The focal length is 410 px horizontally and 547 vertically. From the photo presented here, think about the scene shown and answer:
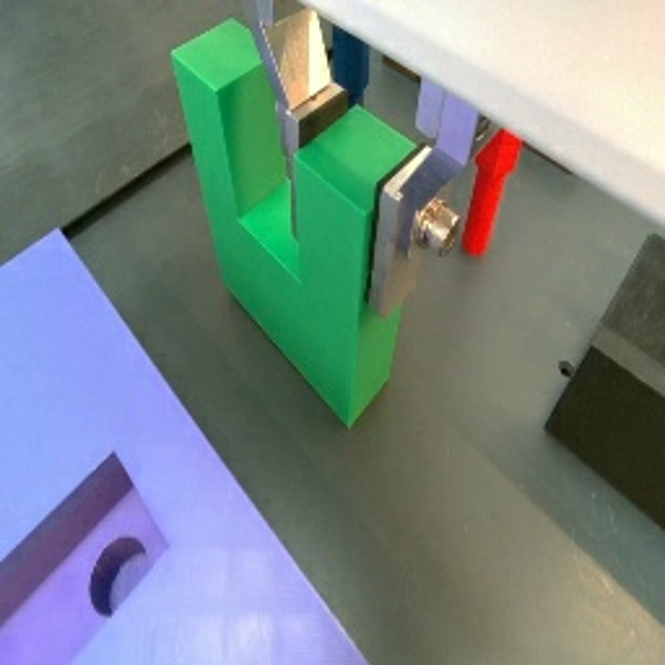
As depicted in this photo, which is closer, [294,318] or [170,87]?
[294,318]

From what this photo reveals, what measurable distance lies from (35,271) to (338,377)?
0.448 ft

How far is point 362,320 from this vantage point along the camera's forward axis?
0.157 m

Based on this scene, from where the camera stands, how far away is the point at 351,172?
0.131 m

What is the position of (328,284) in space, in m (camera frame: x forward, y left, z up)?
(0.157, -0.002, 0.015)

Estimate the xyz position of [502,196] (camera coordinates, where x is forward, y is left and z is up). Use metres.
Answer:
(0.269, -0.118, 0.069)

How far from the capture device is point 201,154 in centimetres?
19.0

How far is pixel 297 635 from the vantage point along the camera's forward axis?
105 mm

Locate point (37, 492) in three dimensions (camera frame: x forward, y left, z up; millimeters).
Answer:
(127, 90, -37)

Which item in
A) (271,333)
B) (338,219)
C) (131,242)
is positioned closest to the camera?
(338,219)

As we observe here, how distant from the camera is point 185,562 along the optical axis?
11.5 cm

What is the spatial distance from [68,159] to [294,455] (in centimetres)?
21.1

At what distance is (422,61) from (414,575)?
0.140 m

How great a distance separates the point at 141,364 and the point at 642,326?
0.750 ft

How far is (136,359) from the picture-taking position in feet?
0.488

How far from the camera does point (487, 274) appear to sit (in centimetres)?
23.6

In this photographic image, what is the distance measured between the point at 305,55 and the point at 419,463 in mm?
133

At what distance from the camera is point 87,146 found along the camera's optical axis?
26.6cm

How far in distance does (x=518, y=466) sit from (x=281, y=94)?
5.97 inches

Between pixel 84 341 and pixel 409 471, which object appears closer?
pixel 84 341

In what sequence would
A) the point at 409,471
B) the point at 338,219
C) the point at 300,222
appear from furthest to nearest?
the point at 409,471, the point at 300,222, the point at 338,219

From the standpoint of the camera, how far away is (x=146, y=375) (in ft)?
0.478

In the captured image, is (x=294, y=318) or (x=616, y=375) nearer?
(x=616, y=375)
